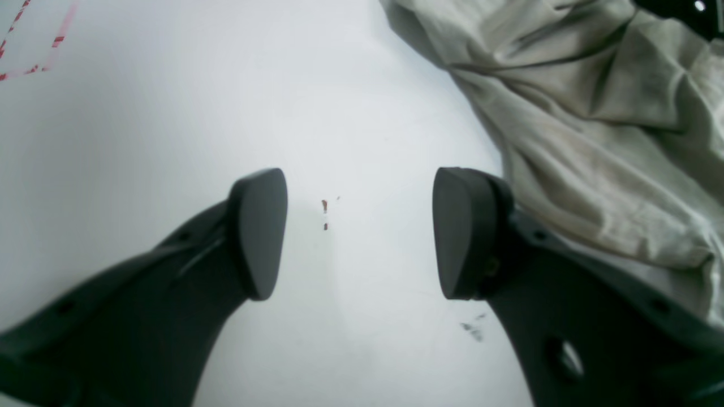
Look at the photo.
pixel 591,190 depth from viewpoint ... 0.204 m.
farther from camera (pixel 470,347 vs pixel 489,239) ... Pixel 470,347.
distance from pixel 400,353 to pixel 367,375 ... 0.021 m.
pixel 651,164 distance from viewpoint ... 0.227 m.
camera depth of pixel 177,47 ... 0.273 m.
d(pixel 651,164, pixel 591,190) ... 0.070 m.
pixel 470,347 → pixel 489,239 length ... 0.127 m.
